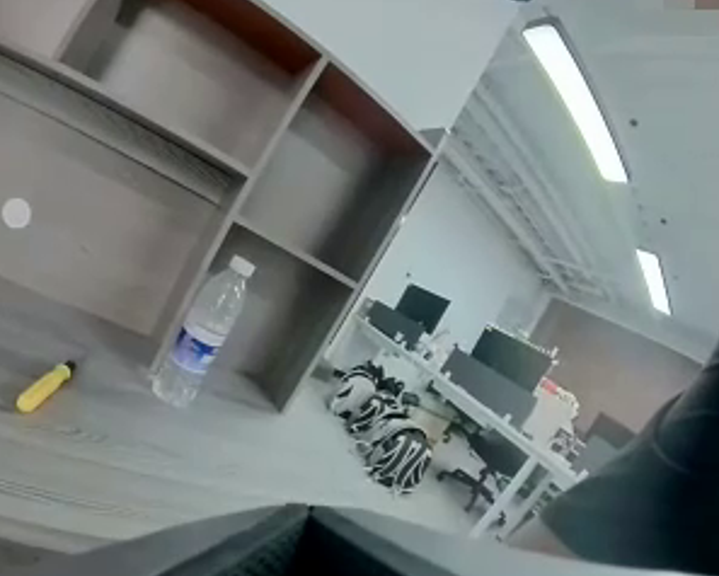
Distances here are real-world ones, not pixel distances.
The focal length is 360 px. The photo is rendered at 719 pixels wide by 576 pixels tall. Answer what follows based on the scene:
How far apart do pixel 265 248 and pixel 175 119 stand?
26.8cm

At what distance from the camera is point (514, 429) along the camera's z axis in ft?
7.219

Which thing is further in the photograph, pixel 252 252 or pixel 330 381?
pixel 330 381

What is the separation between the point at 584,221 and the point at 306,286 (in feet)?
12.333

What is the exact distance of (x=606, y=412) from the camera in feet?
12.834

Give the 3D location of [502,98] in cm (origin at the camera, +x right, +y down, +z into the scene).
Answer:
(111.5, -147.2, 267.7)

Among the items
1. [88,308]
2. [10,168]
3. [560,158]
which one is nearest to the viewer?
[10,168]

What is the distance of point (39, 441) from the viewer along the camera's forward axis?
0.241 meters

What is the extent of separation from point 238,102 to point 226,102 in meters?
0.020

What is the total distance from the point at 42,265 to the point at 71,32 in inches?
14.14

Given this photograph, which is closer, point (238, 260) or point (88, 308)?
point (238, 260)

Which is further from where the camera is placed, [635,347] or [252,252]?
[635,347]

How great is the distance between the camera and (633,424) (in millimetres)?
3653

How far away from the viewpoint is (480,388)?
101.21 inches

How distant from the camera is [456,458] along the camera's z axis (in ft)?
11.510

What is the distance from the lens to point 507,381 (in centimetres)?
243.6

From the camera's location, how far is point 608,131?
179.6 cm

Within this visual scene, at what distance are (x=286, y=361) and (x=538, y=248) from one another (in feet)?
14.510

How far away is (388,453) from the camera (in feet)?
7.258

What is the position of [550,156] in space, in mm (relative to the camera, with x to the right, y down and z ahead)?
(1643, -1146, 2987)

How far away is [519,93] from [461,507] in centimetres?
322.3

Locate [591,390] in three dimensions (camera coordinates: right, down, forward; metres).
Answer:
(2.932, 1.203, 4.148)

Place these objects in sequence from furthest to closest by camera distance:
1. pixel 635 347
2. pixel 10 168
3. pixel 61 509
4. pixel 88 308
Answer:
pixel 635 347 > pixel 88 308 > pixel 10 168 > pixel 61 509
